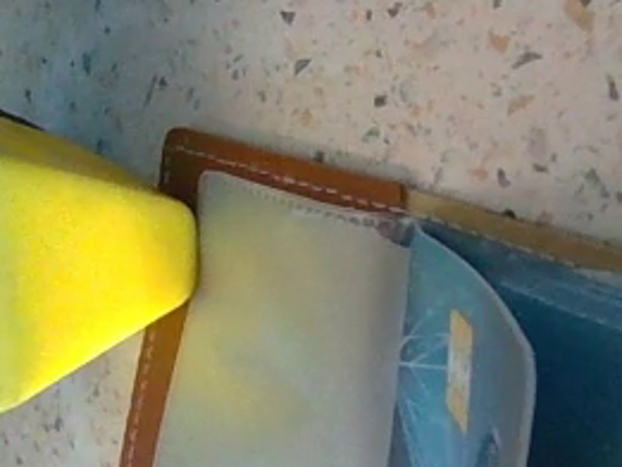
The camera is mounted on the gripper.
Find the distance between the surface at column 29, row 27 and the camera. Approximately 8.2 inches.
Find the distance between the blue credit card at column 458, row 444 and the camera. Approximately 3.9 inches.
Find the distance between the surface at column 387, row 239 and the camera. Approximately 4.6 inches.
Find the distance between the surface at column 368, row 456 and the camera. Approximately 4.6 inches.
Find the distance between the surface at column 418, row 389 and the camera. Approximately 4.2 inches.
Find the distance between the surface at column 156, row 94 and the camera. Approximately 6.6 inches.
